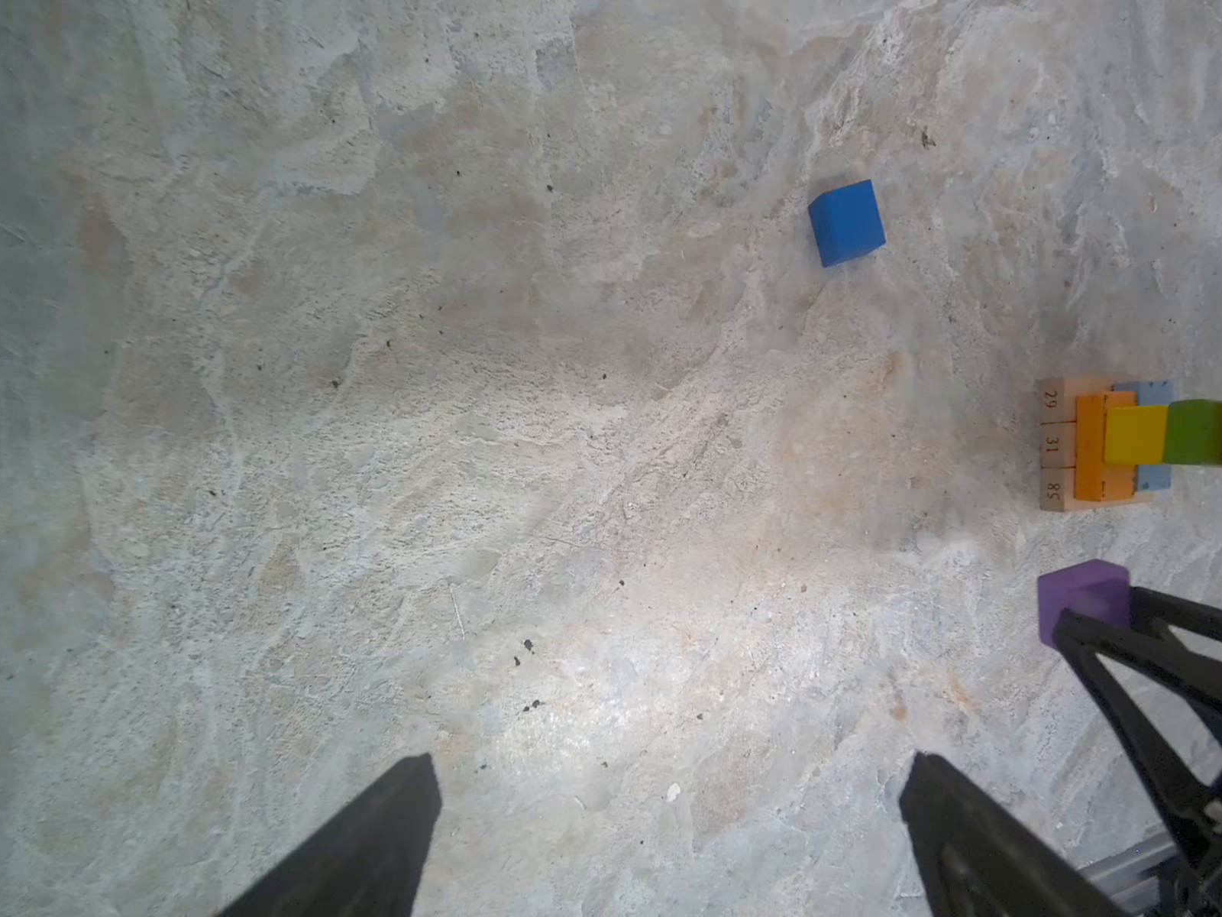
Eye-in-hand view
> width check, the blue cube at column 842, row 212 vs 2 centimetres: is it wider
yes
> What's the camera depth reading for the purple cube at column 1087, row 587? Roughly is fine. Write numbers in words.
twenty-three centimetres
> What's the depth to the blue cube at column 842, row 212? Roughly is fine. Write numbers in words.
twenty-five centimetres
